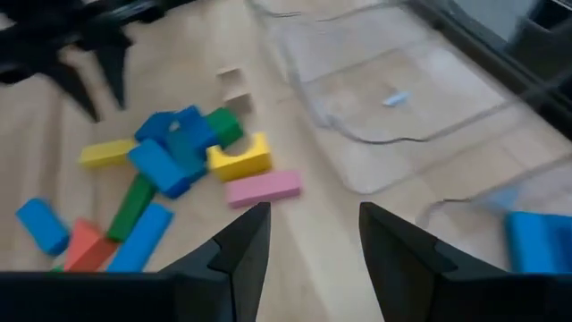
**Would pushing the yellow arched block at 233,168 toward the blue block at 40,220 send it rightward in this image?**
no

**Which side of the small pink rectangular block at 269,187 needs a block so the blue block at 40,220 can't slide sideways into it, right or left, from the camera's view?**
left

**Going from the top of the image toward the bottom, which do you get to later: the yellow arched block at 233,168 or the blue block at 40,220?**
the blue block

